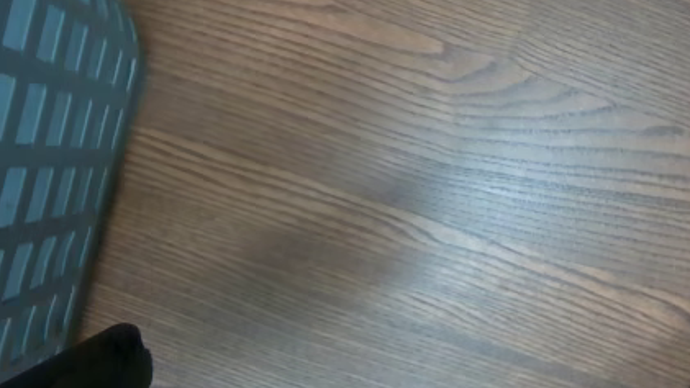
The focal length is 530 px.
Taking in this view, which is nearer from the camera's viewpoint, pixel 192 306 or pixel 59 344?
pixel 59 344

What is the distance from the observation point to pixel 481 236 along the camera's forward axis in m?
0.370

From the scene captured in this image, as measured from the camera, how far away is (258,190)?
379 mm

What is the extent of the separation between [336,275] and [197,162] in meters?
0.123

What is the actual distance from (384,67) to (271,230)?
0.138 meters

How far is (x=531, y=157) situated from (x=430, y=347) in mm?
153

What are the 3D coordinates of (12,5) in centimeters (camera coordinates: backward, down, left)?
(-21.1, -7.0, 12.2)

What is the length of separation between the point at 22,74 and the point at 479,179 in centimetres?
26.7

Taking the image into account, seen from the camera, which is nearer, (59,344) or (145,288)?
(59,344)

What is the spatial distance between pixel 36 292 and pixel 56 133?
0.085 m

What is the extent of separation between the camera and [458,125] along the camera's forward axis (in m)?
0.369

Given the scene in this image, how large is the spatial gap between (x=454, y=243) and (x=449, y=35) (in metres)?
0.148

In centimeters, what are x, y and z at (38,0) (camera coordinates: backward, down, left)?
(-22.7, -7.8, 12.2)

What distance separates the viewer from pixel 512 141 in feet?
1.205

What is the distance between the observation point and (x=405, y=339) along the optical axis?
1.231ft

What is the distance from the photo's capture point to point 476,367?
0.373 metres

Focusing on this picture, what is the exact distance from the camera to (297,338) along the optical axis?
38.0 cm

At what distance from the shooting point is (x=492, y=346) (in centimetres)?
37.1

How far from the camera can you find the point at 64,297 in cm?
33.3

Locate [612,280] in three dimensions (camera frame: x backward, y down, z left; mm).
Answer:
(-365, 63, -193)
